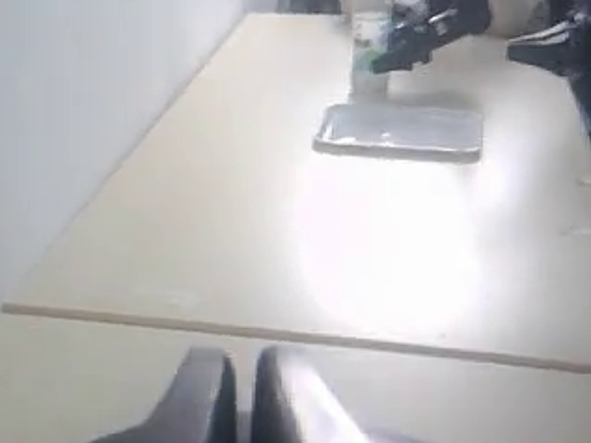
Which is the closer of the two, the spot at [2, 425] or the spot at [176, 274]?
The spot at [2, 425]

Of the spot at [536, 423] and the spot at [494, 222], which one is farther from the camera?
The spot at [494, 222]

Which one is less deep in the scene, the spot at [470, 389] or the spot at [429, 229]?
The spot at [470, 389]

